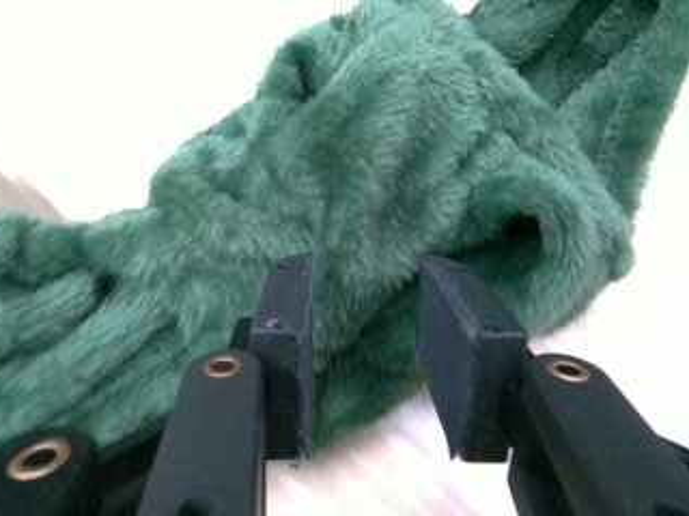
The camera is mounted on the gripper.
[INFO] pixel [575, 226] camera distance: 107 millimeters.
[INFO] range to pixel [225, 87]: 206 millimeters.
[INFO] measured depth of pixel [356, 379]: 119 millimeters.
[INFO] pixel [248, 26] z-depth: 225 millimeters.
